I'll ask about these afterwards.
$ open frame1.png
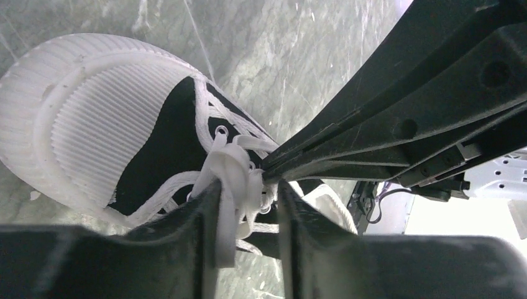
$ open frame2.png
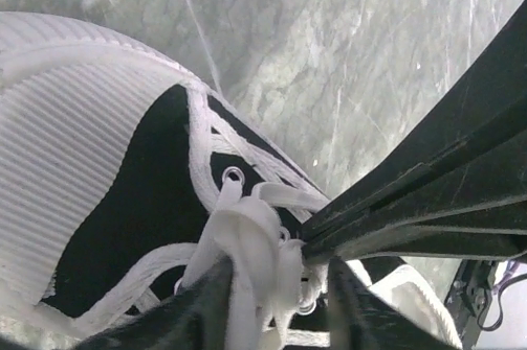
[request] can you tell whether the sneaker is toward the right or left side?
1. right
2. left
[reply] 2.
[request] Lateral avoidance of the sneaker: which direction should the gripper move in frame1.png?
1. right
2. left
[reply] 1.
